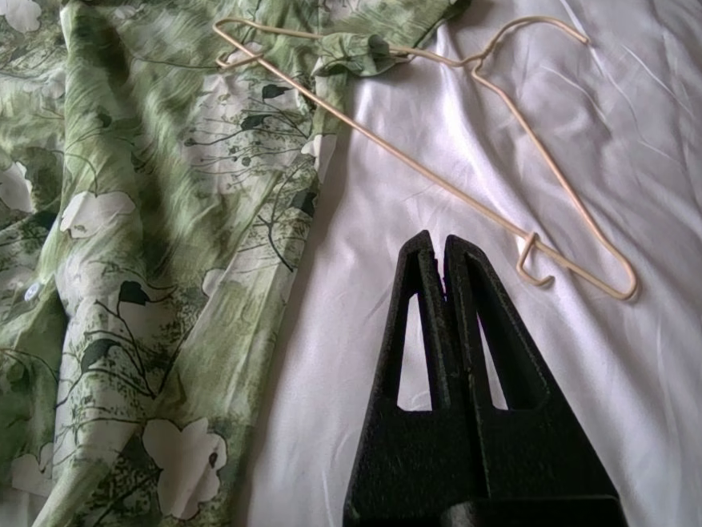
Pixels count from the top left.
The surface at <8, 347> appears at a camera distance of 286 mm.
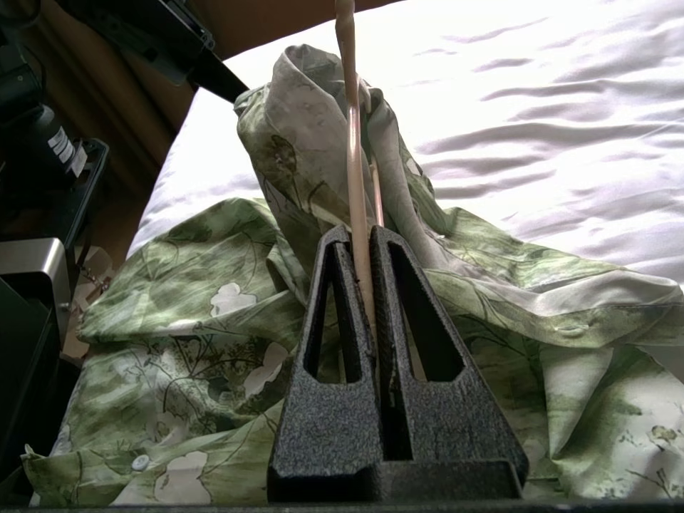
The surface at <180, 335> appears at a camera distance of 382 mm.
